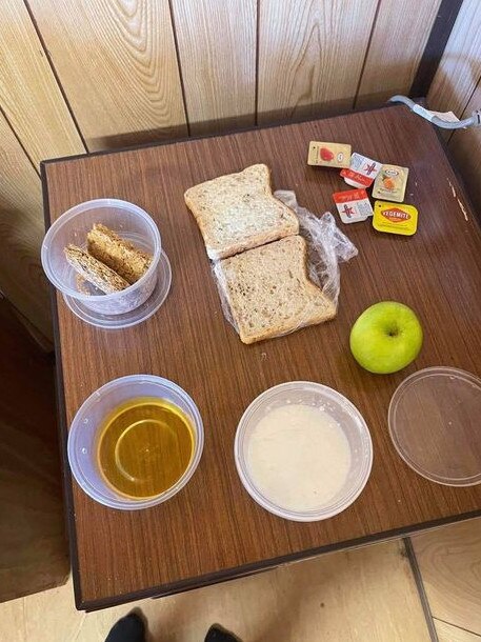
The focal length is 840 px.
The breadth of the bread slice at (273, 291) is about 12.2 centimetres.
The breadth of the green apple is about 6.4 centimetres.
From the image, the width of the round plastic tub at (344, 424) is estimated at 12.2 centimetres.
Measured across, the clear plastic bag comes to 14.0 centimetres.
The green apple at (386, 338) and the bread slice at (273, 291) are 12.7 centimetres apart.
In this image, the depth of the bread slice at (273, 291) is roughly 79.7 centimetres.
